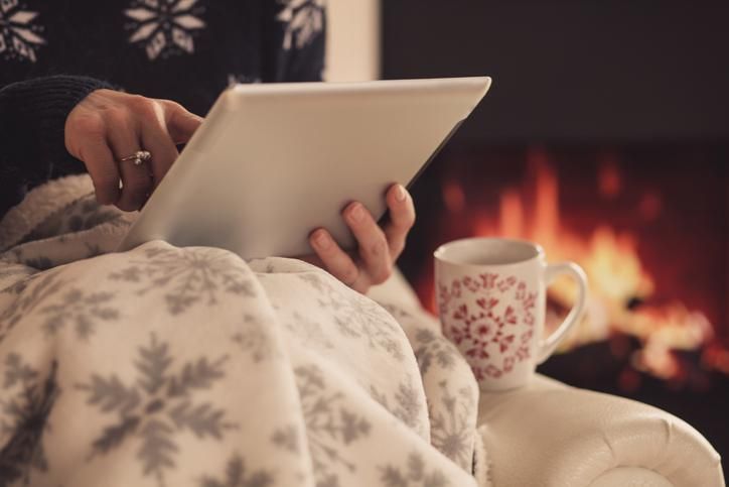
Tell me the distance between the white tablet at (300, 162) and the white ceramic mug at (500, 307).
21.6 centimeters or so.

I need the depth offset of the mug rim at (491, 240) relative to the white tablet at (300, 162), please.
About 19.3 centimeters further away.

Say whether the white ceramic mug is located less than 200 centimeters from the camera that shot this. Write 1 for yes and 0 for no.
1

Find the depth of pixel (374, 370).
Pixel (374, 370) sits about 81.7 centimeters away.

Is pixel (140, 290) in excess of 100 centimeters from the lens? Write 1 for yes and 0 for no.
0

Depth to pixel (295, 158), please.
Estimated at 86.7 centimeters.

